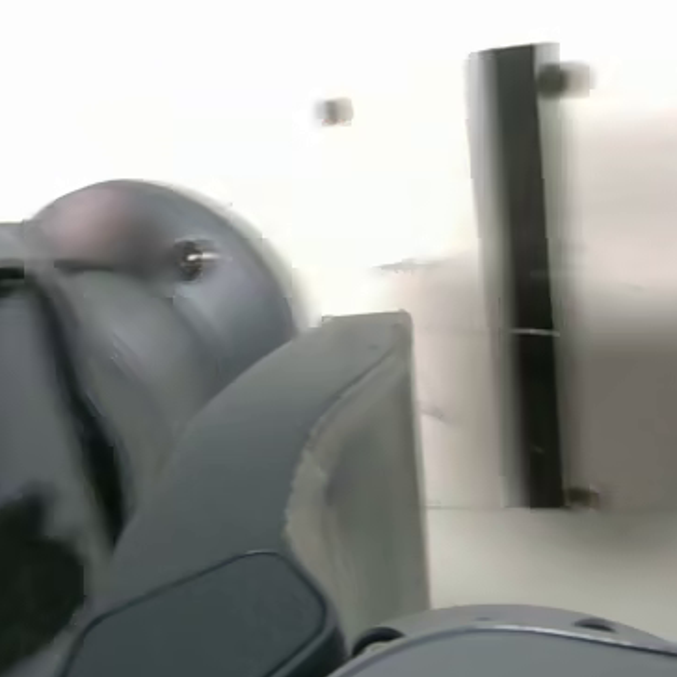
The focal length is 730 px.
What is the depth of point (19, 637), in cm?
15.3
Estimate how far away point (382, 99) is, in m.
0.202
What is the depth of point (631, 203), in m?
0.202
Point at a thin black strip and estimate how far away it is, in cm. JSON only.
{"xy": [508, 97], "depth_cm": 19.5}
